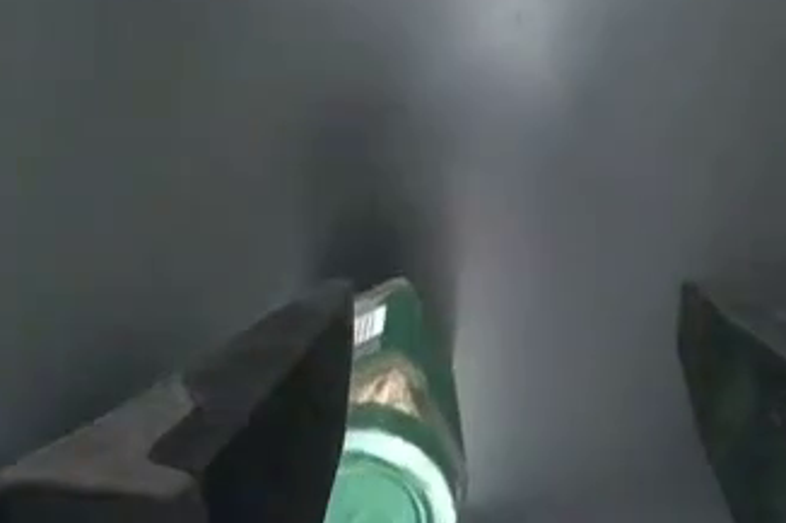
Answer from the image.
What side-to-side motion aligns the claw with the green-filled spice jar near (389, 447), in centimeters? 2 centimeters left
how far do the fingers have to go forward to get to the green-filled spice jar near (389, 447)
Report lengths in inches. 1 inch
